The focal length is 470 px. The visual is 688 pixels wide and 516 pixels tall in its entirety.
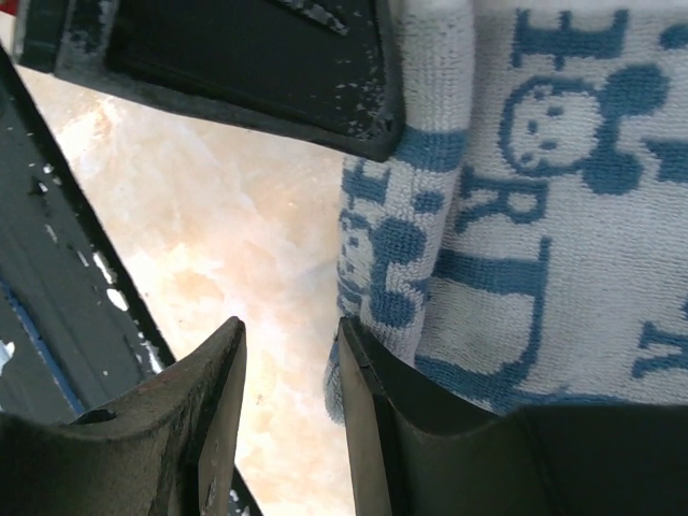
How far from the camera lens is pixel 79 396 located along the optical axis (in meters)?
0.225

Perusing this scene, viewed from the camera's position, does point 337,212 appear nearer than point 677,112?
No

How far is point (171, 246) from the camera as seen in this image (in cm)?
18.8

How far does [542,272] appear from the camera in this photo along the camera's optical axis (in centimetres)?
13.2

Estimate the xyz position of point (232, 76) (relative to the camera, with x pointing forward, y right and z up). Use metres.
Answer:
(0.083, -0.020, 0.033)

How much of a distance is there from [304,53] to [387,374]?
6.6cm

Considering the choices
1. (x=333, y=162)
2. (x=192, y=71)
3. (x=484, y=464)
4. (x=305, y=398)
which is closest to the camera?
(x=484, y=464)

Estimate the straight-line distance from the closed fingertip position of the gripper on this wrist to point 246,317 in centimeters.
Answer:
4.6

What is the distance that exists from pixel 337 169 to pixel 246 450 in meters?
0.135

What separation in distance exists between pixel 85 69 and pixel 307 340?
0.137 m

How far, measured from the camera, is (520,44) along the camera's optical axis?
0.395ft

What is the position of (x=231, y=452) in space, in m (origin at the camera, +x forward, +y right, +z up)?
(0.112, -0.028, -0.048)

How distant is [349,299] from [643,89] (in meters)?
0.092

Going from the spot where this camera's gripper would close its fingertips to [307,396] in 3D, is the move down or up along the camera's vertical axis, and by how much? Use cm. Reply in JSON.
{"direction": "down", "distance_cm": 3.5}

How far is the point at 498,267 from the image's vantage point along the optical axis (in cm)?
13.5

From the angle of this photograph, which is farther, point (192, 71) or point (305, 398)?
point (305, 398)

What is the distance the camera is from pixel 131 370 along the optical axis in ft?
0.696

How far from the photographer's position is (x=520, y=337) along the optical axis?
0.457ft

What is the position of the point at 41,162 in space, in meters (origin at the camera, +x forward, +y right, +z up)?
(0.193, -0.133, 0.042)

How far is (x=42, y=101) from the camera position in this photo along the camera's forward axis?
18.5 centimetres

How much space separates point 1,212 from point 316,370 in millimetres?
166

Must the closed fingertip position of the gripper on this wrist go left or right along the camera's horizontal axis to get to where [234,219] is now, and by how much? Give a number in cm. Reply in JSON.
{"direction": "left", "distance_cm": 2.6}

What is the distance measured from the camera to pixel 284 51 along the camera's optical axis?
88 mm

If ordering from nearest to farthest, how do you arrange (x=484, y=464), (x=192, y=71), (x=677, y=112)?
(x=484, y=464), (x=192, y=71), (x=677, y=112)

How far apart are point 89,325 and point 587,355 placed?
0.668 ft

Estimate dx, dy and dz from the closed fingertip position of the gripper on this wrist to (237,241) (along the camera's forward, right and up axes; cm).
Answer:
(3.0, -2.6, 2.8)
